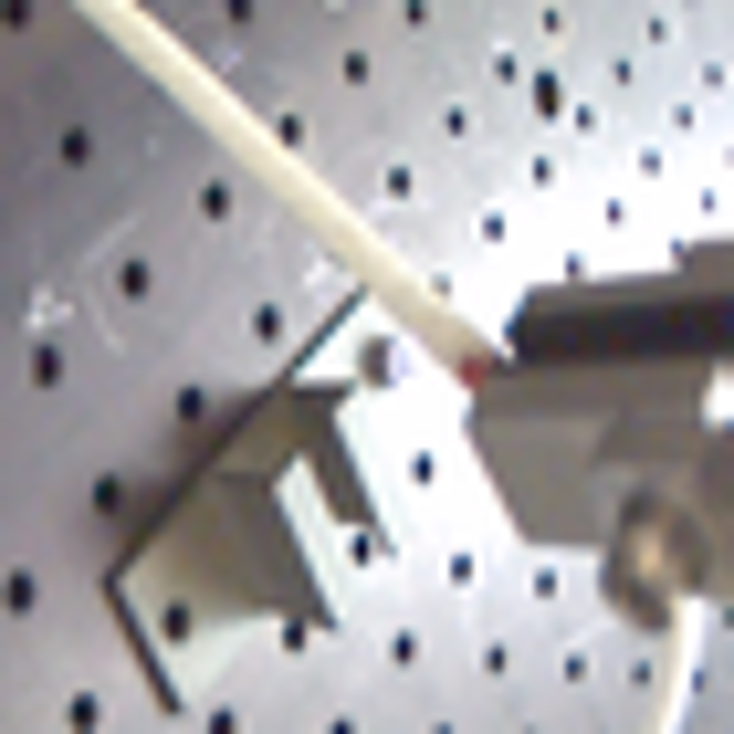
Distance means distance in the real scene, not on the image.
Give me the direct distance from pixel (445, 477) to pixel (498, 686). 4.9 centimeters
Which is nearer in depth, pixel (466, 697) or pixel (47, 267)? pixel (47, 267)
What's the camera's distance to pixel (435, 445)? 28.4 centimeters
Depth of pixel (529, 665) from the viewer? 30.8 centimeters
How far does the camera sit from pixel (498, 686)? 30.0 centimeters
